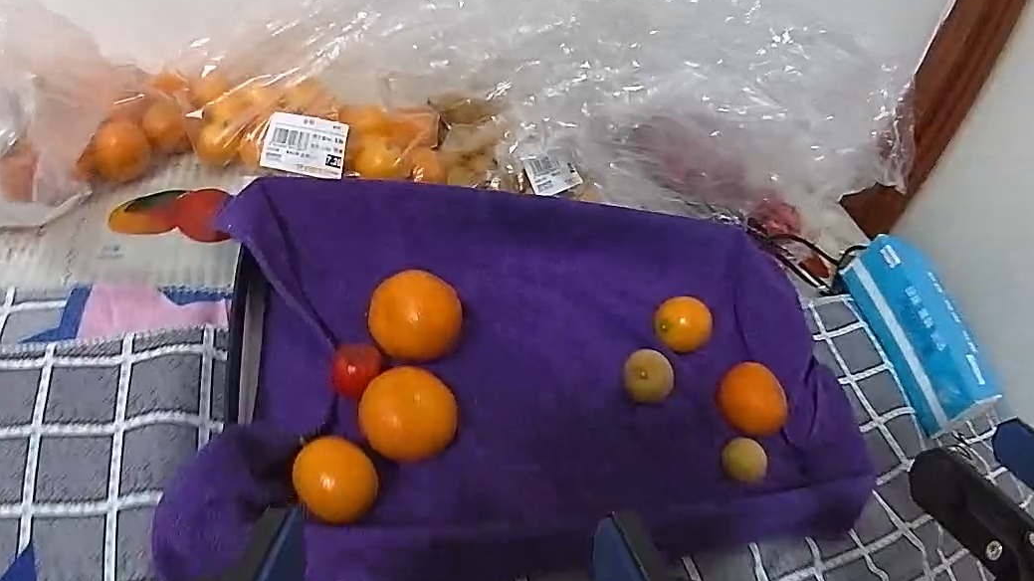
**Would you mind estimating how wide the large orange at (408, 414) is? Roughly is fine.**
My estimate is 4 centimeters.

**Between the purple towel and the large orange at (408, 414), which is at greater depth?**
The purple towel is further.

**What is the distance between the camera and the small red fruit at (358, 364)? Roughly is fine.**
The small red fruit at (358, 364) sits about 27 centimeters away.

